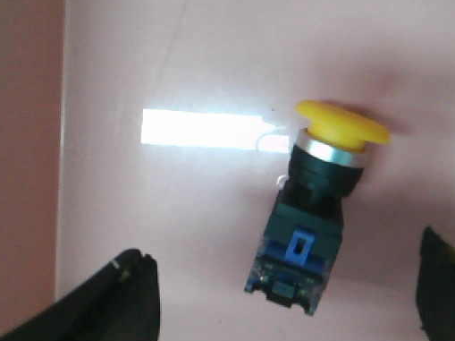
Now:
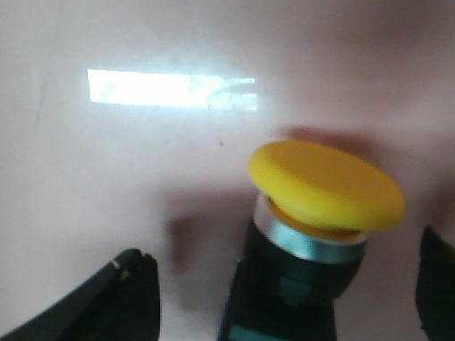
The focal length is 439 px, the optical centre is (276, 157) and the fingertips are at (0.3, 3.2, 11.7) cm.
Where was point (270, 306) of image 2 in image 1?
[302, 197]
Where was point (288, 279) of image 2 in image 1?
[315, 175]
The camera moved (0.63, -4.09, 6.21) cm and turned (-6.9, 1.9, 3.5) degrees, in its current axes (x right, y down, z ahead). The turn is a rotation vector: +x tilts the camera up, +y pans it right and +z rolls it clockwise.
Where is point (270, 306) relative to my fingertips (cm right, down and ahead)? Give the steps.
In image 1: (302, 197)
Lens distortion: small
Without the rotation = (302, 197) rotated by (6.9, -1.9, -3.5) degrees = (288, 143)
Parallax in y = 143 - 306 = -163 px
Pixels from centre = 143 - 157 = -14 px
Depth = (focal length * move down - pixels from centre * move ahead) / parallax = (439 * (-4.09) - (-14) * 6.21) / (-163) = (-1795.51 - (-86.94)) / (-163) = -1708.57 / (-163) = 10.5 cm
Right of the camera = (x - centre x) * depth / focal length = (270 - 276) * 10.5 / 439 = -0.1 cm
Down from the camera = (y - centre y) * depth / focal length = (306 - 157) * 10.5 / 439 = 3.6 cm
From the fingertips = (right, down, depth) - fingertips = (-0.1, 3.6, 10.5) - (0.3, 3.2, 11.7) = (-0.4, 0.4, -1.2) cm
Would closing now pinch that exact spot? yes
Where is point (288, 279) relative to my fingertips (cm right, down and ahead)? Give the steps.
In image 1: (315, 175)
Lens distortion: small
Without the rotation = (315, 175) rotated by (6.9, -1.9, -3.5) degrees = (300, 120)
Parallax in y = 120 - 279 = -159 px
Pixels from centre = 120 - 157 = -37 px
Depth = (focal length * move down - pixels from centre * move ahead) / parallax = (439 * (-4.09) - (-37) * 6.21) / (-159) = (-1795.51 - (-229.77)) / (-159) = -1565.74 / (-159) = 9.8 cm
Right of the camera = (x - centre x) * depth / focal length = (288 - 276) * 9.8 / 439 = 0.3 cm
Down from the camera = (y - centre y) * depth / focal length = (279 - 157) * 9.8 / 439 = 2.7 cm
From the fingertips = (right, down, depth) - fingertips = (0.3, 2.7, 9.8) - (0.3, 3.2, 11.7) = (0.0, -0.5, -1.9) cm
Would closing now pinch that exact spot? maybe
